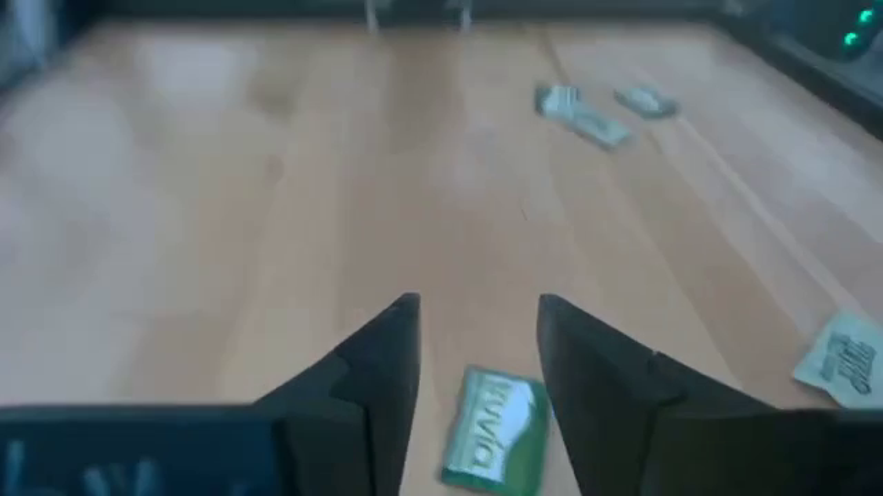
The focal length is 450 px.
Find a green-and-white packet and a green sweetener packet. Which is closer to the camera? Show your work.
Green-and-white packet: pixel (842, 367), depth ≈ 21.4 cm
Green sweetener packet: pixel (494, 456), depth ≈ 17.7 cm
Comparison: 17.7 < 21.4
Closer: green sweetener packet
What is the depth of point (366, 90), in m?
0.403
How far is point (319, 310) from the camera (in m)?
0.230
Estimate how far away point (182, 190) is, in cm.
29.5
